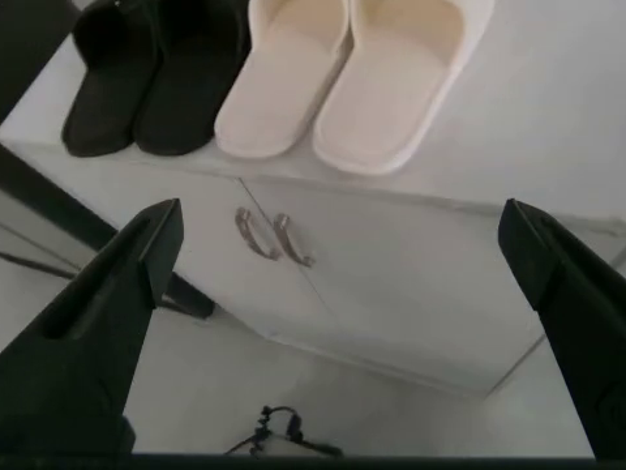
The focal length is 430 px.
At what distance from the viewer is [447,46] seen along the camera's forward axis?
0.39 meters

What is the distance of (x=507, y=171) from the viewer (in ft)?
1.16

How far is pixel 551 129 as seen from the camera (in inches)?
14.20

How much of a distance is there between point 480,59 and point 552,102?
79mm

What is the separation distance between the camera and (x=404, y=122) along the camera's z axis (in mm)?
365

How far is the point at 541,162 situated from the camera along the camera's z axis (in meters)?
0.35

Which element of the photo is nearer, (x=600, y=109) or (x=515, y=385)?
(x=600, y=109)

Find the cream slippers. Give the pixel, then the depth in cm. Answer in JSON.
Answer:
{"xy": [350, 71], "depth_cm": 40.2}

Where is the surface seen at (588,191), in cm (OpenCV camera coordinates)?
(21.8, -3.5, 33.2)

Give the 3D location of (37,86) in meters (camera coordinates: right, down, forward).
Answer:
(-0.355, -0.191, 0.545)

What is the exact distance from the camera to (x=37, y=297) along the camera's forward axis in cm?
141.7

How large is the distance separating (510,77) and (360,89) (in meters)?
0.14

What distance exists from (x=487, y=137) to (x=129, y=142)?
348mm

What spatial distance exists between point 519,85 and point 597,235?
0.499ft

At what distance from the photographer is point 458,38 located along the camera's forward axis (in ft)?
1.27

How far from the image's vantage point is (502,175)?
352mm

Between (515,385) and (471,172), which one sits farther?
(515,385)
